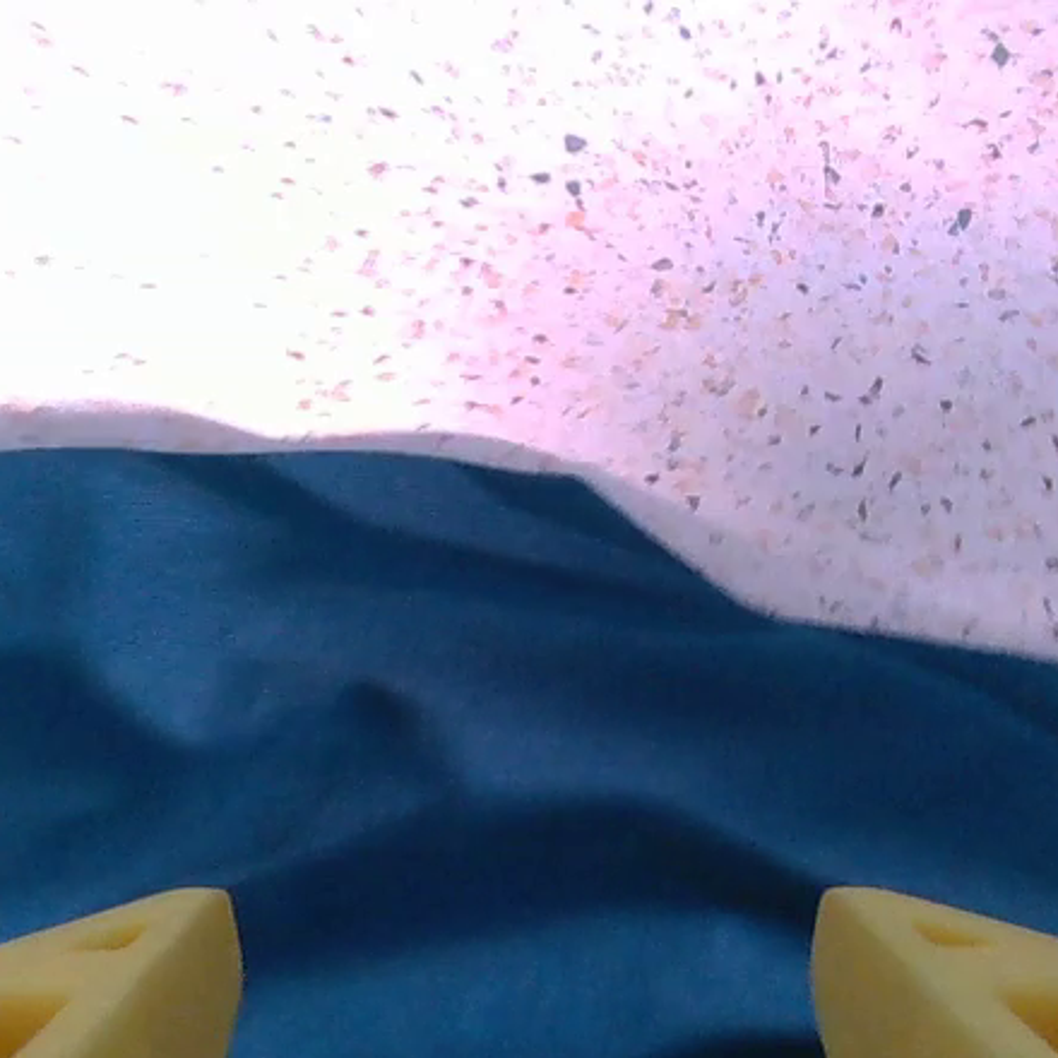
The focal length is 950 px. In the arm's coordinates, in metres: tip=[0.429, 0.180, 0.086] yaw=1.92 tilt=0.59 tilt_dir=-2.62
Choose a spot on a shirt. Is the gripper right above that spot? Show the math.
Shirt: pixel (460, 794)
Spot straight below the gripper: (560, 854)
Gap right in the picture: about -0.016 m
Gap up in the picture: about 0.010 m
Picture right, in the arm's axes = (cos(yaw), sin(yaw)) = (cos(1.92), sin(1.92)) = (-0.342, 0.940)
Picture up, in the arm's axes = (-sin(yaw), cos(yaw)) = (-0.940, -0.342)
Move = gap right * picture right + gap up * picture up = -0.016 * (-0.342, 0.940) + 0.010 * (-0.940, -0.342) = (-0.004, -0.018) m
New position = tip + move = (0.429, 0.180) + (-0.004, -0.018) = (0.425, 0.162) m
Distance to move = sqrt((-0.004)^2 + (-0.018)^2) = 0.018 m
Lined up (within 0.02 m)? 0.018 < 0.02, so yes
